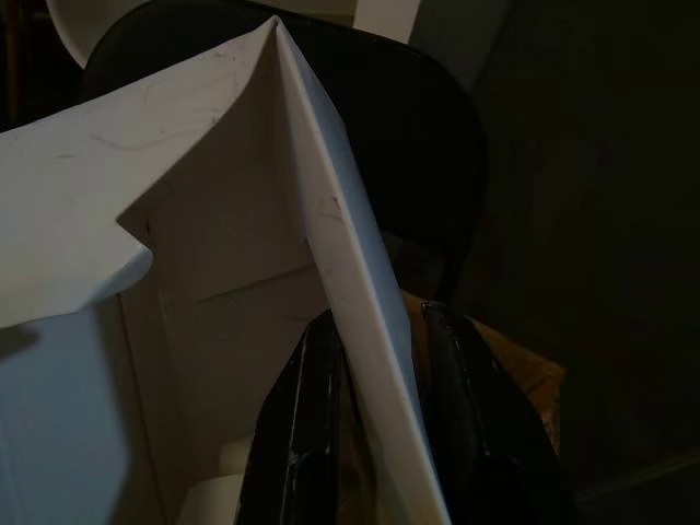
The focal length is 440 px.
Along the viewing direction, how far away is the spot at pixel (236,107)?
Answer: Approximately 8.6 centimeters.
Depth estimate for the spot at pixel (406,497), please.
Answer: Approximately 7.1 centimeters.
The spot at pixel (163,371) is how far from the camera?
Answer: Approximately 13.7 centimeters.
how far away is the spot at pixel (311,117) from the camera in this shot
Answer: Approximately 7.1 centimeters.
How much distance separates the camera from the spot at pixel (293,148)?
Answer: Approximately 8.1 centimeters.
Along the viewing direction, how far away is the spot at pixel (510,408)?
Answer: Approximately 6.7 centimeters.
If I'm looking through this camera, how far away is the spot at pixel (447,413)?
Answer: Approximately 7.4 centimeters.
dist the spot at pixel (293,148) to the spot at pixel (406,497)?
Answer: Approximately 6.2 centimeters.
